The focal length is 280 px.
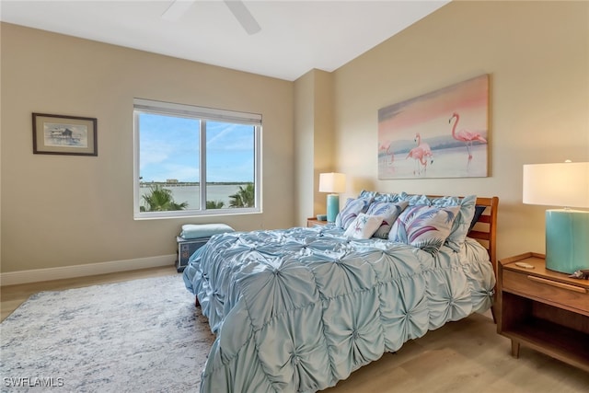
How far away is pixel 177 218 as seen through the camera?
394cm

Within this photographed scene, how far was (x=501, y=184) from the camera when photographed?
7.59 feet

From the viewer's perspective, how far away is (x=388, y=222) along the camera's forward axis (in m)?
2.42

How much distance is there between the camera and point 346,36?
3254 mm

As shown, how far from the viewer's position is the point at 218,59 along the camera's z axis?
390 cm

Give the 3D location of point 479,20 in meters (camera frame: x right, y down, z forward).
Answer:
(1.58, -1.50, 2.42)

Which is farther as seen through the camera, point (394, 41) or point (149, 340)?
point (394, 41)

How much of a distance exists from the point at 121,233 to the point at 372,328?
3362 mm

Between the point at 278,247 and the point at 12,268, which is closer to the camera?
the point at 278,247

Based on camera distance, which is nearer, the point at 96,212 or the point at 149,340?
the point at 149,340

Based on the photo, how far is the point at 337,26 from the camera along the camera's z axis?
3.05 m

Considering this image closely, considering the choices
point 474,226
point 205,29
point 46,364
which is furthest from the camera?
point 205,29

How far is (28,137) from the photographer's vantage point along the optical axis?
10.3ft

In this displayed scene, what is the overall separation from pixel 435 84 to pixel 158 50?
3.35 m

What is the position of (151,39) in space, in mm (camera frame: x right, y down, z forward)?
(-1702, -1872, 3357)

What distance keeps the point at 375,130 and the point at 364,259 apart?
221 centimetres

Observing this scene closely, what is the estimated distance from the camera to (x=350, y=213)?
9.41 feet

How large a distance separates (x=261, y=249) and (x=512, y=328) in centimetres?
177

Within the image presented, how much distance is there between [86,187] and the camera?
3.43 meters

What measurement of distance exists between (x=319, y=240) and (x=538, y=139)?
5.87 ft

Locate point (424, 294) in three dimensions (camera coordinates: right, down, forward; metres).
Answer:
(0.83, 0.63, 1.81)

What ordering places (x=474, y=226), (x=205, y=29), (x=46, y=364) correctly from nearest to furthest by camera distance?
(x=46, y=364)
(x=474, y=226)
(x=205, y=29)

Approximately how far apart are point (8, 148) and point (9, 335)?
2.13m
